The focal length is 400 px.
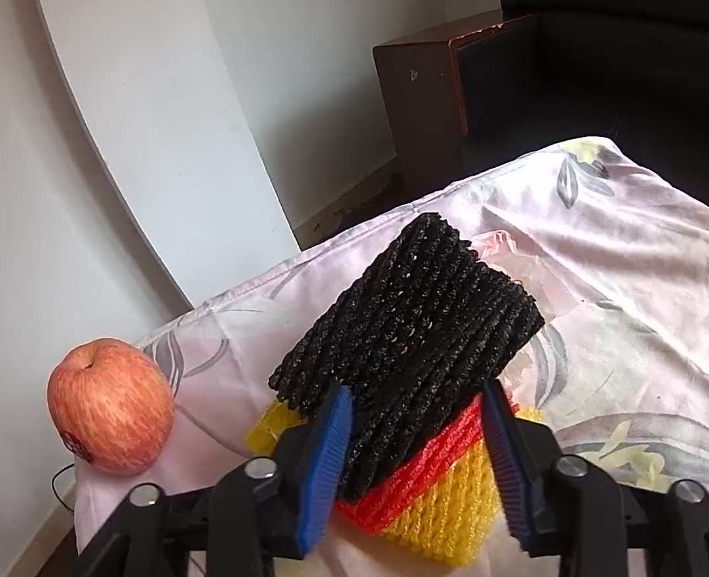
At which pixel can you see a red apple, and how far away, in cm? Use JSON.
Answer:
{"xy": [110, 404], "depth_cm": 18.6}

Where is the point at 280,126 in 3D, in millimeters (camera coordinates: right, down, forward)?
(-211, -436, 1026)

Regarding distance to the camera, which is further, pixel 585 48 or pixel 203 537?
pixel 585 48

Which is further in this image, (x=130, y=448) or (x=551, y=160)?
(x=551, y=160)

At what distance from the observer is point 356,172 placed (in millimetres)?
1274

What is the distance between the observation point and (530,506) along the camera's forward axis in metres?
0.065

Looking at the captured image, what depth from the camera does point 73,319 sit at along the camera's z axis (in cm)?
67.5

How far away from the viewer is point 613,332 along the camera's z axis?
0.622 ft

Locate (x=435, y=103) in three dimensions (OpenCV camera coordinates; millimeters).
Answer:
(145, -353, 704)

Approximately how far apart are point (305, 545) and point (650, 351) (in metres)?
0.200

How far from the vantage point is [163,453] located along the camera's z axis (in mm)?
218

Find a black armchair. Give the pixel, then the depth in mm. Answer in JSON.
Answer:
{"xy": [631, 43], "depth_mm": 680}

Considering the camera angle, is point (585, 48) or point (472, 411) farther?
point (585, 48)

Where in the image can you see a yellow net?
(447,515)

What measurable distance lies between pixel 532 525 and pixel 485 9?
158.7cm

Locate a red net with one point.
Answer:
(421,469)

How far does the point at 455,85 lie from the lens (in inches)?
25.51

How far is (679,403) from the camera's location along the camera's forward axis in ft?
0.478

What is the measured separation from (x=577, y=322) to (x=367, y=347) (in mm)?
135

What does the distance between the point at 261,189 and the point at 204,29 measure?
1.123 ft

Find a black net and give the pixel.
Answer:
[415, 325]

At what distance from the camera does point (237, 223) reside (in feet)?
2.552
